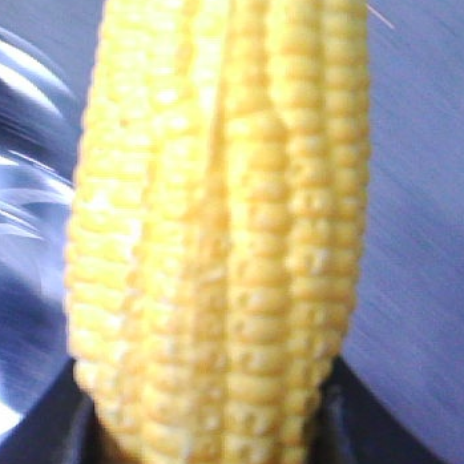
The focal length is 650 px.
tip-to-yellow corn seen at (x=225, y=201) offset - Right: 0.004 meters, then up: 0.043 meters, then back: 0.025 meters
